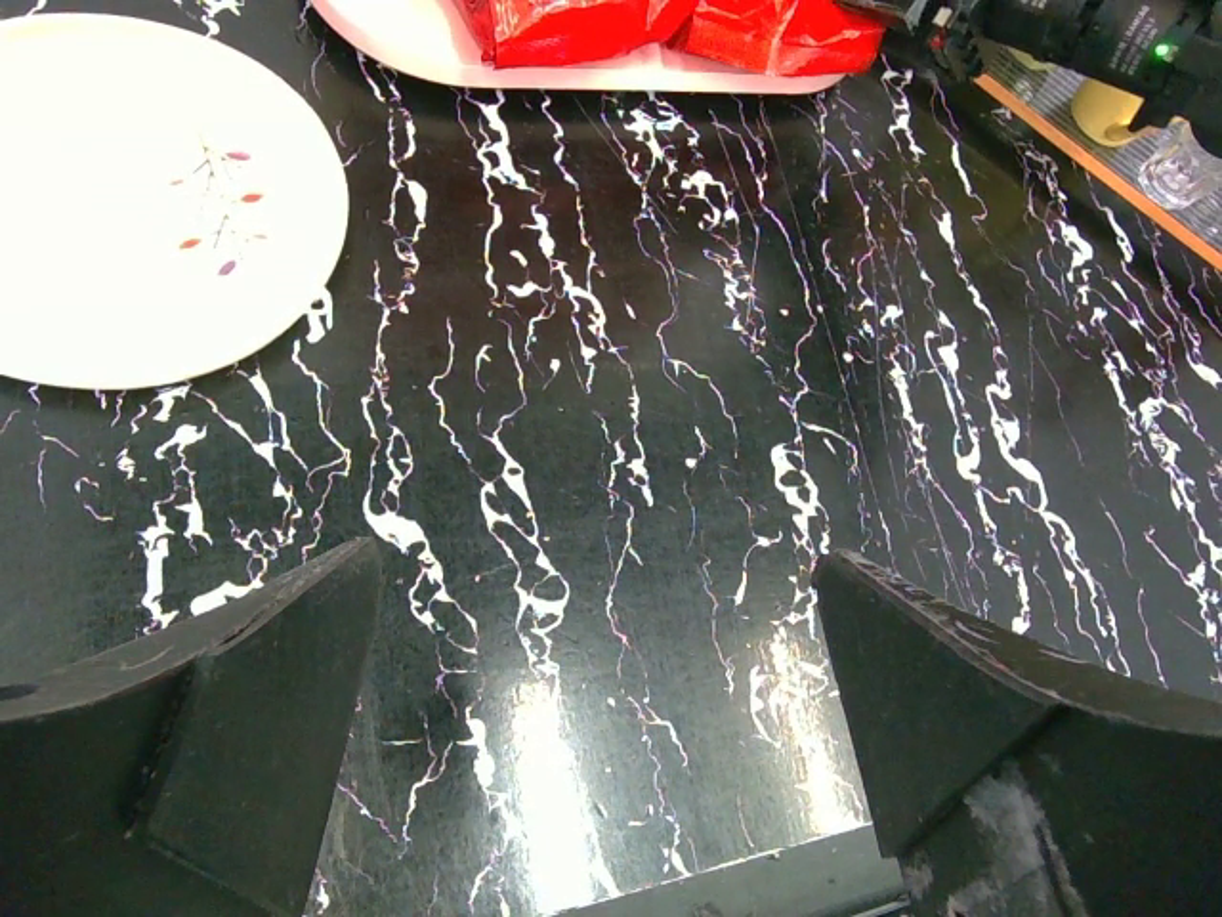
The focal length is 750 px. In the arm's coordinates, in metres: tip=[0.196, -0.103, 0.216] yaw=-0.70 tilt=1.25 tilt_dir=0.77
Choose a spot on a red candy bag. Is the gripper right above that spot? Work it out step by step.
Red candy bag: pixel (766, 37)
Spot straight below the gripper: (475, 666)
Error right in the picture: about 0.139 m
Error up in the picture: about 0.372 m
Picture right, in the arm's axes = (cos(yaw), sin(yaw)) = (cos(-0.70), sin(-0.70)) = (0.765, -0.644)
Picture up, in the arm's axes = (-sin(yaw), cos(yaw)) = (0.644, 0.765)
Move = error right * picture right + error up * picture up = 0.139 * (0.765, -0.644) + 0.372 * (0.644, 0.765) = (0.346, 0.195) m
Target = tip + move = (0.196, -0.103) + (0.346, 0.195) = (0.542, 0.092) m
Length of the move = sqrt(0.346^2 + 0.195^2) = 0.397 m
Lined up (within 0.02 m)? 0.397 >= 0.02, so no
